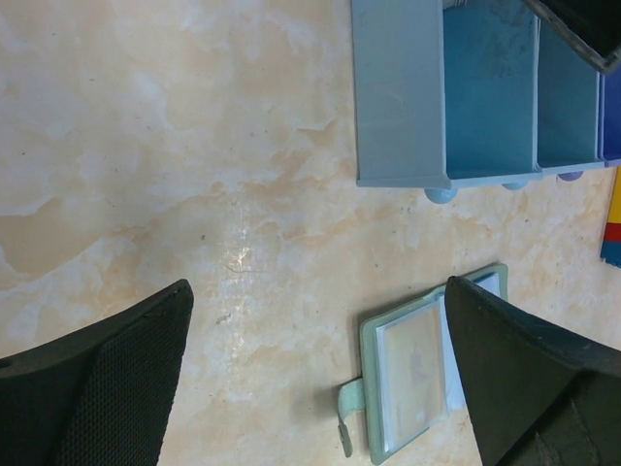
distance camera to the tray near (485, 107) (cm): 25
distance camera to pixel (594, 176) (cm): 42
distance camera to pixel (559, 291) (cm): 40
